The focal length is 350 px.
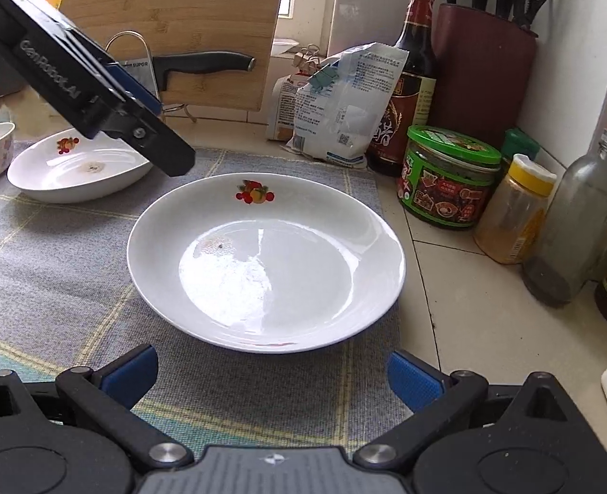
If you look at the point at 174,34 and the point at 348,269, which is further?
the point at 174,34

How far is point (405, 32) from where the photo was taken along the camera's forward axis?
13.26 inches

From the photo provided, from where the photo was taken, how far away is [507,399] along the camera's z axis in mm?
75

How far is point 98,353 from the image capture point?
0.170 m

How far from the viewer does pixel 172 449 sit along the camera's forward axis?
0.054 metres

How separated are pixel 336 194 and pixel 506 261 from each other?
0.571 feet

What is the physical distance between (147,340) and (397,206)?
270 millimetres

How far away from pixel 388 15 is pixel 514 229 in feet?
1.055

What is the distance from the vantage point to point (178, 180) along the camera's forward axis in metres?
0.339

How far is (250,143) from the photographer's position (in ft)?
1.458

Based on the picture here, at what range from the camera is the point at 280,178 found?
11.57 inches

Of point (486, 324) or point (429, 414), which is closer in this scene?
point (429, 414)

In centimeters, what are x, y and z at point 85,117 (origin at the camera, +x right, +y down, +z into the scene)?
(-8.7, -5.5, 11.9)

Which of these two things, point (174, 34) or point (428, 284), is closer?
point (428, 284)

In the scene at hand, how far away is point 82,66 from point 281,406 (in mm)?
181

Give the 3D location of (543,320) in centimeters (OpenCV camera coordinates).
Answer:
(20.3, 5.8, 24.7)

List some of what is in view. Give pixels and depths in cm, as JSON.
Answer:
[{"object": "wooden cutting board", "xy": [171, 24], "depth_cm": 37.4}, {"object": "white plate", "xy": [267, 264], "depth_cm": 24.7}, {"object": "white bag", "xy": [344, 105], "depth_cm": 37.7}, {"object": "knife", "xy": [200, 64], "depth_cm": 37.1}, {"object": "grey mat", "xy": [47, 273], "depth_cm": 20.8}, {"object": "dark sauce bottle", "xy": [411, 81], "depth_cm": 34.6}]

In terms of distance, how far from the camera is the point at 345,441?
15.3 cm
